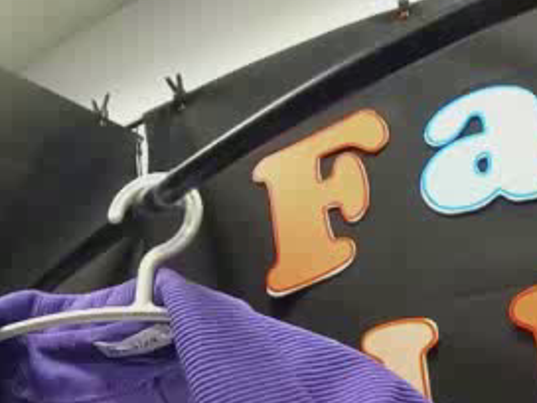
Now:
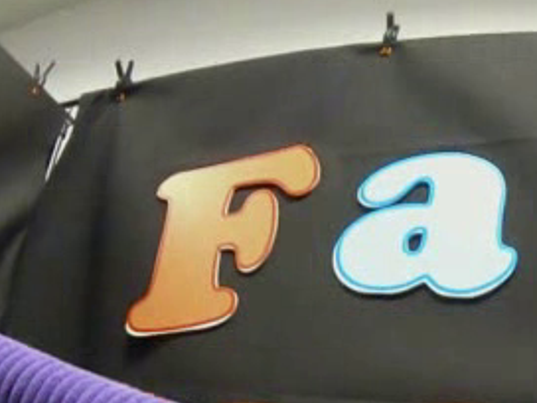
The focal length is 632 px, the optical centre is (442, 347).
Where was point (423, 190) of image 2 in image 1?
[476, 123]
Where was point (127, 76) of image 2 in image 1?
[180, 88]
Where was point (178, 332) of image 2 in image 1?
[314, 283]
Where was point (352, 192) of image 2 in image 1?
[419, 138]
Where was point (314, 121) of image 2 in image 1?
[366, 87]
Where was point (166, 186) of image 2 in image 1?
[259, 171]
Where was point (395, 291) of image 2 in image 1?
[479, 206]
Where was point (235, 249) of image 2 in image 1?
[339, 206]
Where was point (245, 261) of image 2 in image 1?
[351, 213]
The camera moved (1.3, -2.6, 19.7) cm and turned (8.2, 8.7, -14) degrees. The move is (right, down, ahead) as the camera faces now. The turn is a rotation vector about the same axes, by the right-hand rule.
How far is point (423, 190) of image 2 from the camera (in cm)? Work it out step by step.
Same point in image 1: (476, 123)
Lens distortion: too large to triangulate
Depth ≈ 81.9 cm
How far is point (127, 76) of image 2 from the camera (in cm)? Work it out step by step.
Same point in image 1: (180, 88)
Lens distortion: too large to triangulate
Depth ≈ 112.2 cm
